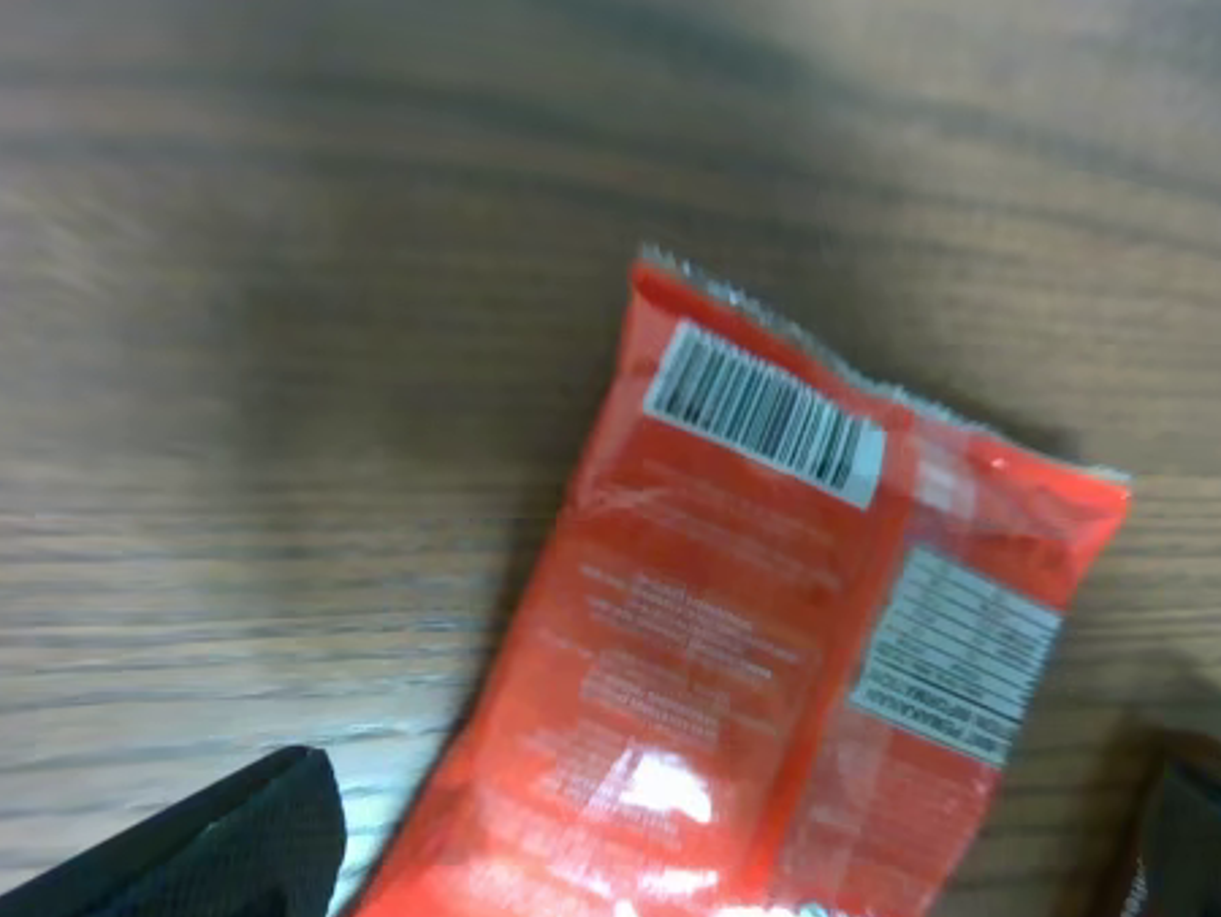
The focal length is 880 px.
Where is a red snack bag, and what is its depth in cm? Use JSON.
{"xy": [709, 793], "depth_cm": 14.7}
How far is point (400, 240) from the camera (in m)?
0.17
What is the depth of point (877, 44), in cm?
19.8
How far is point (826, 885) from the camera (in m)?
0.15
